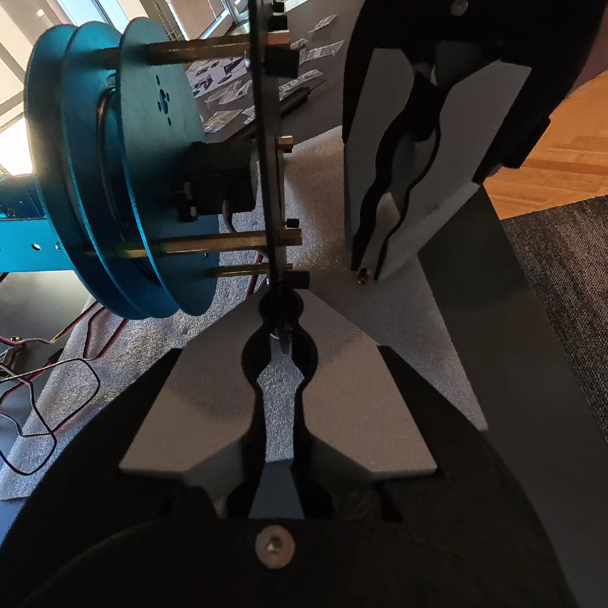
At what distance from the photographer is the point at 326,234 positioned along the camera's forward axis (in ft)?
0.78

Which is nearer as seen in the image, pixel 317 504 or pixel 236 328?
pixel 236 328

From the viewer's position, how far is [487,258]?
0.586 feet

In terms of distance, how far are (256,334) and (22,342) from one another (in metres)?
0.32

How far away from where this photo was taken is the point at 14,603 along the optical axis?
4.4 cm

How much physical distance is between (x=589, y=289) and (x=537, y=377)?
144.9 centimetres

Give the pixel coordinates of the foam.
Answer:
[395,313]

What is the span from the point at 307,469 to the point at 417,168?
24.4 centimetres

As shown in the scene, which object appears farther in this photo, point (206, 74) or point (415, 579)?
point (206, 74)

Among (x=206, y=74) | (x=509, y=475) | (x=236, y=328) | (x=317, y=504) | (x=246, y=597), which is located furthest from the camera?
(x=206, y=74)

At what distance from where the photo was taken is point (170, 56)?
10.7 cm

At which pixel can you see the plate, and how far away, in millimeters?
[261,99], 86 millimeters

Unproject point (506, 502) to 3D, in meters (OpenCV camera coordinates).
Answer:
(0.035, 0.036, 0.060)

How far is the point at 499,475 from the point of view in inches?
2.54

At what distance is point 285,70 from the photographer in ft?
0.30

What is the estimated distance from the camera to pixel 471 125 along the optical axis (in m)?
0.14

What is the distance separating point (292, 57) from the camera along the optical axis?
0.293ft

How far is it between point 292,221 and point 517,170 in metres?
1.99

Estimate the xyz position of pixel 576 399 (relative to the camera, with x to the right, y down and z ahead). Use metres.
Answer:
(0.099, 0.035, 0.127)
